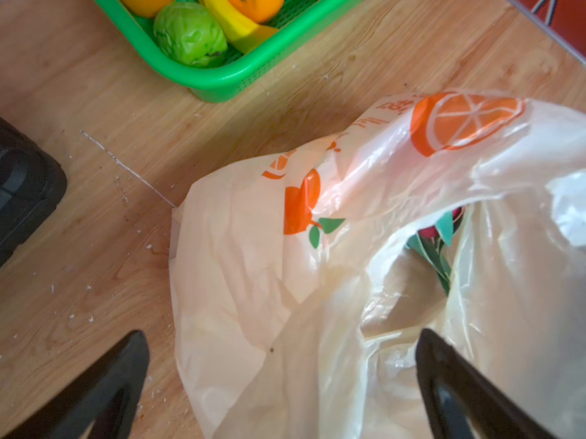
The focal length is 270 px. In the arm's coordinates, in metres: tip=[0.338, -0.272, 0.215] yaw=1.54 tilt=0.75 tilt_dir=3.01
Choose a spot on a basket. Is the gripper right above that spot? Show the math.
Basket: at (242, 75)
Where the gripper would land: (258, 296)
Offset right in the image ≈ -0.020 m
Offset up in the image ≈ 0.173 m
Image right, in the arm's axes = (cos(yaw), sin(yaw)) = (cos(1.54), sin(1.54)) = (0.031, 1.000)
Image up, in the arm's axes = (-sin(yaw), cos(yaw)) = (-1.000, 0.031)
Move = offset right × image right + offset up × image up = -0.020 × (0.031, 1.000) + 0.173 × (-1.000, 0.031) = (-0.174, -0.015) m
Target = tip + move = (0.338, -0.272) + (-0.174, -0.015) = (0.164, -0.287) m
Distance to move = √((-0.174)² + (-0.015)²) = 0.175 m
Lined up (within 0.02 m)? 0.175 ≥ 0.02, so no
